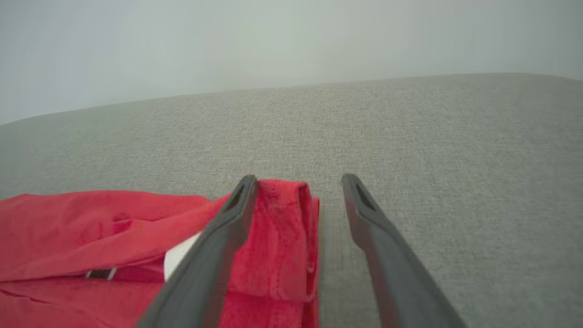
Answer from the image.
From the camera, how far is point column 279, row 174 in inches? 6.9
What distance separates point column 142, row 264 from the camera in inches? 5.1
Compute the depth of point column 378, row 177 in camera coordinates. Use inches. 6.4
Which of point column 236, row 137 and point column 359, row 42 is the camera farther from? point column 359, row 42
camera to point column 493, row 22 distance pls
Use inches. 12.0
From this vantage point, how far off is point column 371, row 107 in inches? 8.9
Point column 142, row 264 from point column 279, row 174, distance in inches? 4.1
